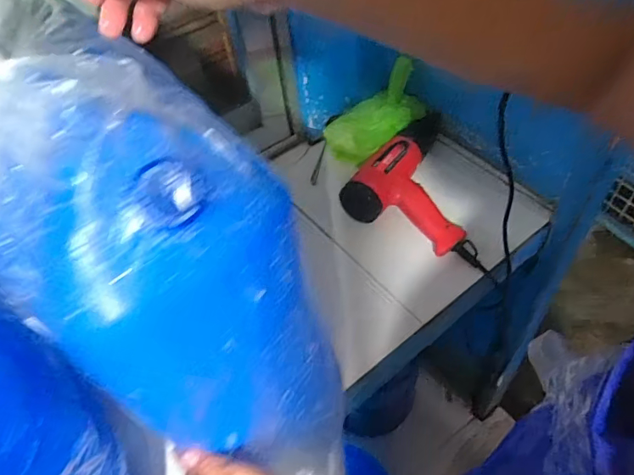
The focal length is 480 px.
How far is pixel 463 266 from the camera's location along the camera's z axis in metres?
0.688

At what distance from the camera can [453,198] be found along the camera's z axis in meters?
0.769

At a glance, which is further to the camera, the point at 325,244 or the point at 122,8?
the point at 325,244

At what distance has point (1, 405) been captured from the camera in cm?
34.9

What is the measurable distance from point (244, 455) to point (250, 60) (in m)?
0.552

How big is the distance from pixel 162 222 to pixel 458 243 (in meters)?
0.528

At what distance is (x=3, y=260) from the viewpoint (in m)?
0.286

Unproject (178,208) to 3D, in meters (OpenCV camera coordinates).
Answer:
(-0.072, -0.015, 0.257)

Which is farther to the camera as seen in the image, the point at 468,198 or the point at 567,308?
the point at 567,308

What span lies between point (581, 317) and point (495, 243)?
3.653 feet

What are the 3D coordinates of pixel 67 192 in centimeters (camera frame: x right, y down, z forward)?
(-13.0, -2.4, 26.2)

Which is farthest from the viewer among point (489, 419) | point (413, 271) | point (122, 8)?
point (489, 419)

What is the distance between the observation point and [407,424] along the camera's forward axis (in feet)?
4.622

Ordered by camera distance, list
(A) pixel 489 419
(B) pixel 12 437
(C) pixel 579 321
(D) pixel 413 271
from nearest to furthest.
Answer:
(B) pixel 12 437
(D) pixel 413 271
(A) pixel 489 419
(C) pixel 579 321

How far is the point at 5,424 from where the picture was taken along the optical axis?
343mm

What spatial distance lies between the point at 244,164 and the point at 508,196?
1.922 feet

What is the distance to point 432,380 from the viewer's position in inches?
55.31

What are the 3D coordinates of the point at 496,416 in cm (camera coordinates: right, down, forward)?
(52.6, 52.7, 138.3)

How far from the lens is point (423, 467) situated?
1388mm

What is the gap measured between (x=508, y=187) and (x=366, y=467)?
639 millimetres

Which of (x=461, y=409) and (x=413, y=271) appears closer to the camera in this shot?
(x=413, y=271)

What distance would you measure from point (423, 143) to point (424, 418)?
922mm

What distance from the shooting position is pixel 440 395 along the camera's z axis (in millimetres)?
1410
